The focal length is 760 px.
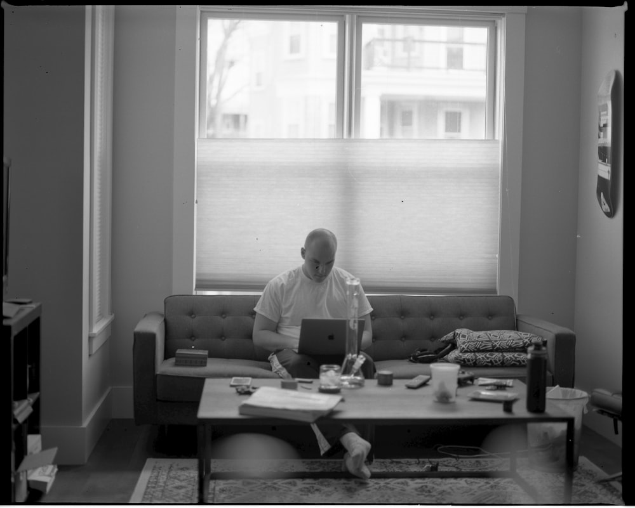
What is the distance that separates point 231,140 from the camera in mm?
4359

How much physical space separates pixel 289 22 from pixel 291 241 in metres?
1.27

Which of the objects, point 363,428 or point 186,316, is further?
point 186,316

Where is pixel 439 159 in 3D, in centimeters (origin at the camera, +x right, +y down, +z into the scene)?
(71, -55, 443)

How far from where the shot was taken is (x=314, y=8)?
4359 mm

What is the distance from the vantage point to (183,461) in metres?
3.40

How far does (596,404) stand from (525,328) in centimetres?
92

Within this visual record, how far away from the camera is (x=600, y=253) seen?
418 cm

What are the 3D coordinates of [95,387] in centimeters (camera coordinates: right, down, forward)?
(-111, 67, 379)

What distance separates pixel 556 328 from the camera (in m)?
3.86

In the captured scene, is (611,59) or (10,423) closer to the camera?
(10,423)

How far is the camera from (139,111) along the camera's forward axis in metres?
4.26

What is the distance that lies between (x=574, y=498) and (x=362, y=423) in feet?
3.66

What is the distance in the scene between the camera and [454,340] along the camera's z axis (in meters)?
4.04

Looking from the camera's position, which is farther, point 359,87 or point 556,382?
point 359,87

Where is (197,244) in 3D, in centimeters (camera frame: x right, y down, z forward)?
(-69, -5, 437)

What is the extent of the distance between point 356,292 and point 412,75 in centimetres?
174

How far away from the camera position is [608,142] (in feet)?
13.3

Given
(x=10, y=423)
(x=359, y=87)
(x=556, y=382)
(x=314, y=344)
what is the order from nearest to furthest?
(x=10, y=423) < (x=314, y=344) < (x=556, y=382) < (x=359, y=87)

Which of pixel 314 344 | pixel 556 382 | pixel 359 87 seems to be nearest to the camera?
pixel 314 344

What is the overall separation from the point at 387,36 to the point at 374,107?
42cm

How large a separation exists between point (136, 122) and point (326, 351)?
190 cm

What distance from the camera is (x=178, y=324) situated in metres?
4.04
